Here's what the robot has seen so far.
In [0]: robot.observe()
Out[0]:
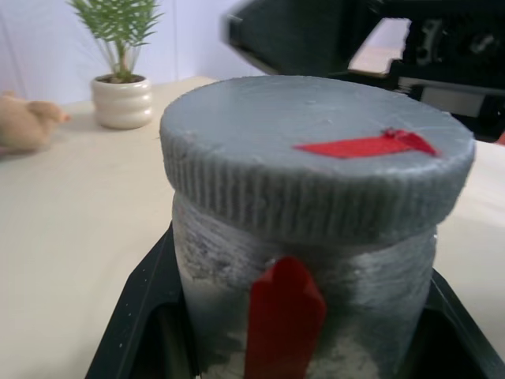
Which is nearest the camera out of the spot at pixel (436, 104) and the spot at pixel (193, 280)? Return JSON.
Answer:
{"estimate": "spot at pixel (193, 280)"}
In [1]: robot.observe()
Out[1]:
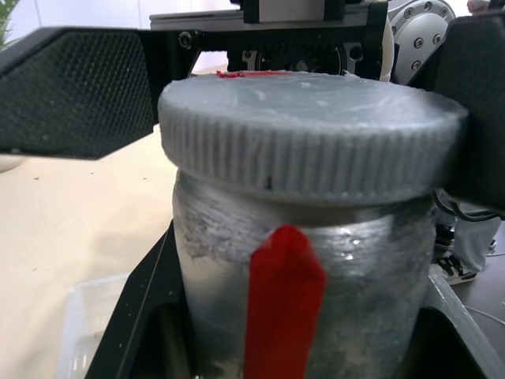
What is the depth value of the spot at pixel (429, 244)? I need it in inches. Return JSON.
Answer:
{"estimate_in": 2.4}
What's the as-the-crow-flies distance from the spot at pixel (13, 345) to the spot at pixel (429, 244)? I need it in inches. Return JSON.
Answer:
{"estimate_in": 10.9}
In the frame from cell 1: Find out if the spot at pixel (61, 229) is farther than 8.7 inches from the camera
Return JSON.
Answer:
{"estimate": true}
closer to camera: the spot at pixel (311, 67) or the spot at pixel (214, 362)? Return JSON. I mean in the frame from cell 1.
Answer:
{"estimate": "spot at pixel (214, 362)"}
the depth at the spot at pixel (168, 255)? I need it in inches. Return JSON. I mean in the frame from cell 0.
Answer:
{"estimate_in": 2.7}
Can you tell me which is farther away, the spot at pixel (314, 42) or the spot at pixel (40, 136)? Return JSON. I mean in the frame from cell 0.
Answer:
{"estimate": "spot at pixel (40, 136)"}
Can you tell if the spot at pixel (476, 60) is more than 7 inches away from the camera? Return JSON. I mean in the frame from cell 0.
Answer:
{"estimate": false}
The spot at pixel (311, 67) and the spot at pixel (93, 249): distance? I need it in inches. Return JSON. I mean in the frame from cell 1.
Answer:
{"estimate_in": 11.5}
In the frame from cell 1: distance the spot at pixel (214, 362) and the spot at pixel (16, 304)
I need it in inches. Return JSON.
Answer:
{"estimate_in": 10.6}
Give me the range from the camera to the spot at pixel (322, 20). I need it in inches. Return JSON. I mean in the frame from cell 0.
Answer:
{"estimate_in": 3.7}
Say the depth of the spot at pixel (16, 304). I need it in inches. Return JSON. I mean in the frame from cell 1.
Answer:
{"estimate_in": 9.8}
